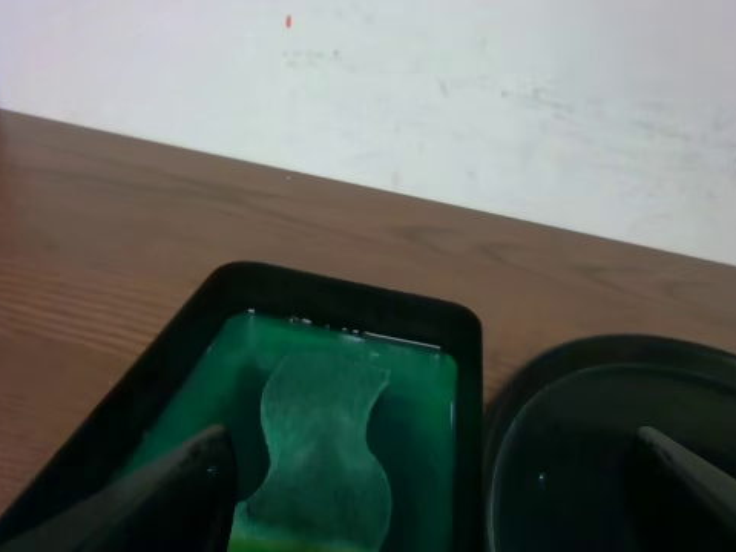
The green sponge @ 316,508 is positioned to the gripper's left.
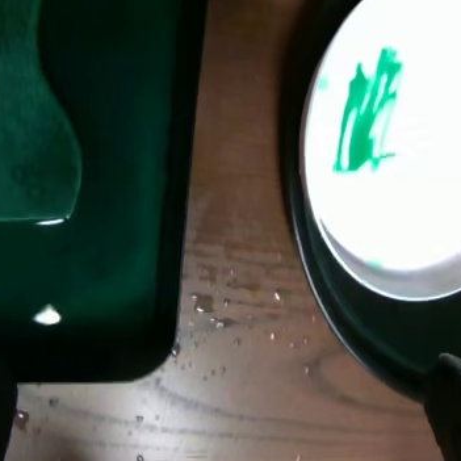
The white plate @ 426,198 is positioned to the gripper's right.
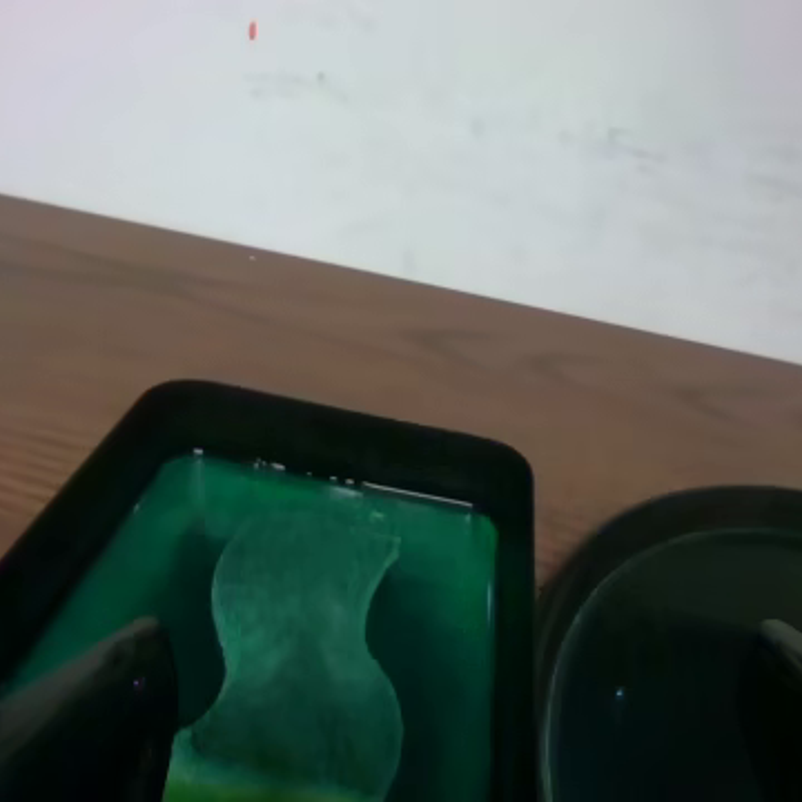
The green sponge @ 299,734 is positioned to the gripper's left.
